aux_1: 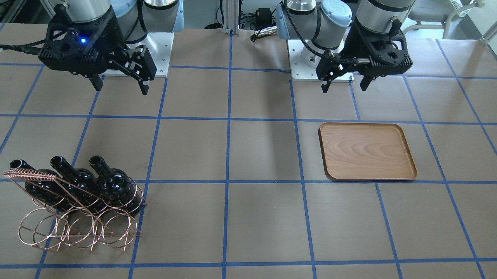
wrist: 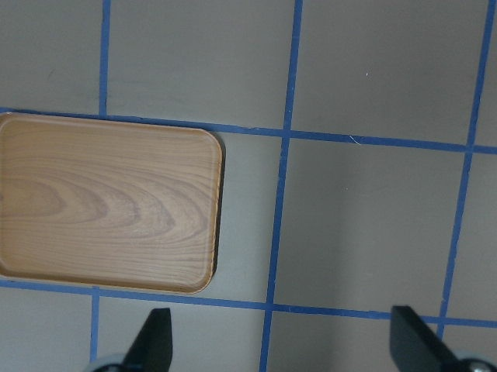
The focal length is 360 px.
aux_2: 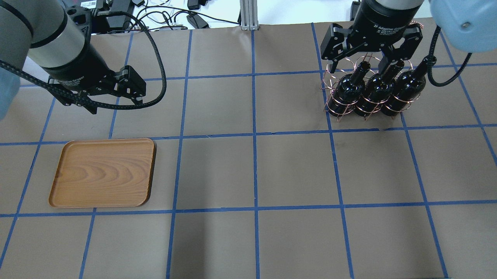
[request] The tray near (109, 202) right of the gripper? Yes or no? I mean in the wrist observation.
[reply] no
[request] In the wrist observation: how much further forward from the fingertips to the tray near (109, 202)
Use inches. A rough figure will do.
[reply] 13
